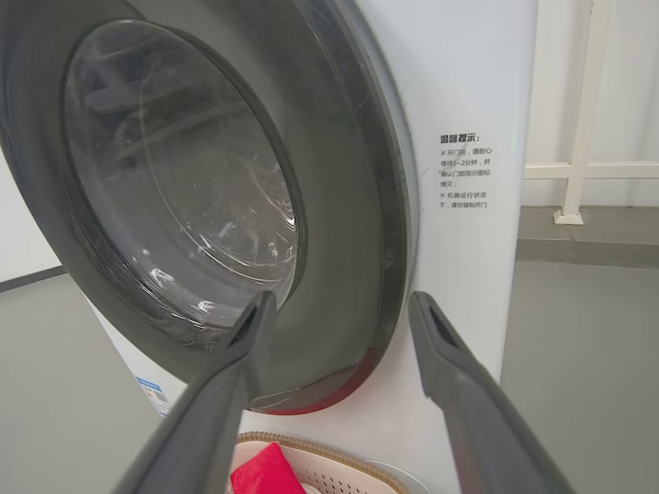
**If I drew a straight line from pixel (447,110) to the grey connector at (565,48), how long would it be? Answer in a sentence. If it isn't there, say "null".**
null

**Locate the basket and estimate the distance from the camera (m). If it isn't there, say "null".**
(316,451), 0.420 m

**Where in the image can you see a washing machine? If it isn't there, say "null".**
(463,103)

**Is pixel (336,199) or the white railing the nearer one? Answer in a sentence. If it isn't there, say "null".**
Checking pixel (336,199) against the white railing, the one with less depth is pixel (336,199).

